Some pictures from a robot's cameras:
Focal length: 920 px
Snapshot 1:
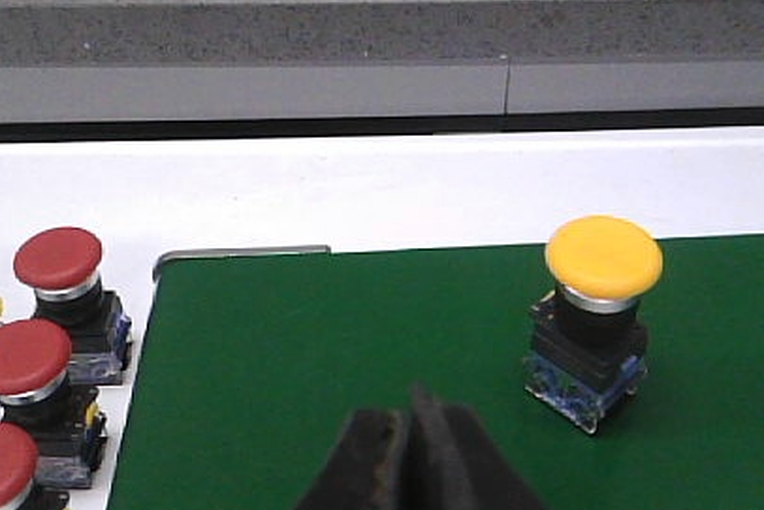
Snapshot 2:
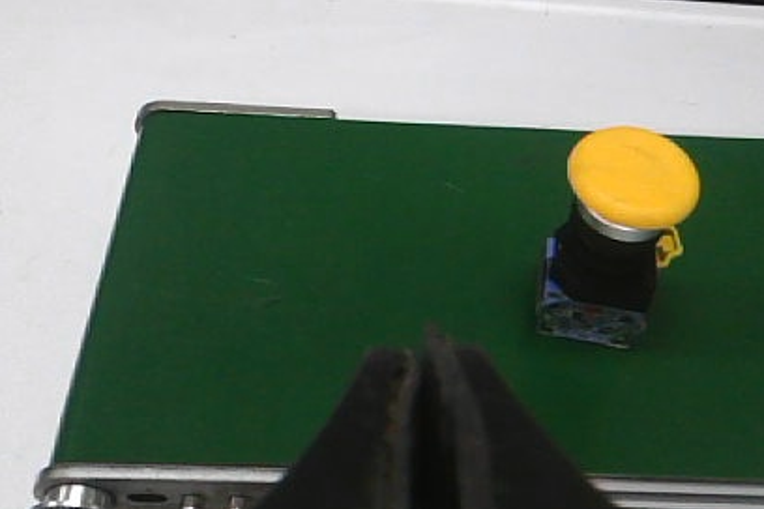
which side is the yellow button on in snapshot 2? right
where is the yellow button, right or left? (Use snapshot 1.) right
